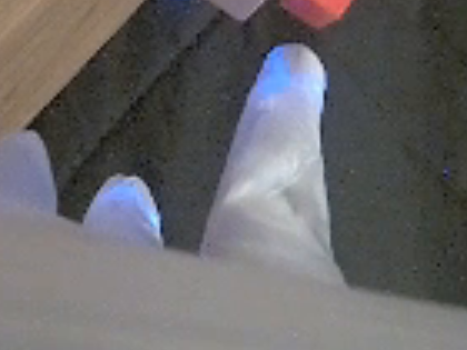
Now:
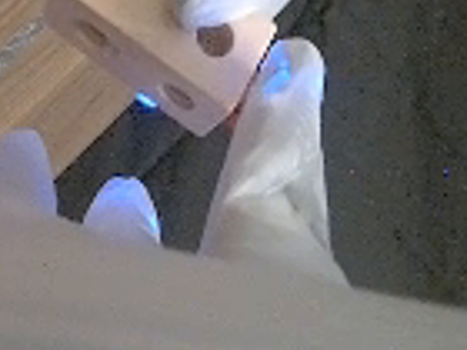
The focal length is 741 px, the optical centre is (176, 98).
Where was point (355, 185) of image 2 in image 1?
[361, 93]
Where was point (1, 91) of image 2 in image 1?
out of view
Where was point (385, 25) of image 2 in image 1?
out of view
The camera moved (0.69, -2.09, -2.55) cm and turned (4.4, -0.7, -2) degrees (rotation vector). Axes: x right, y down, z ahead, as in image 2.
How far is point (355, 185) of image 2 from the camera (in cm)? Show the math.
Same point in image 1: (361, 93)
Lens distortion: small, but non-square pixels can throw off triangulation
Depth by eye ≈ 66.1 cm
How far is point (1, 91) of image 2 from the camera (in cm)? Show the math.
Same point in image 1: out of view, so can't triangulate
Depth by eye ≈ 43.7 cm
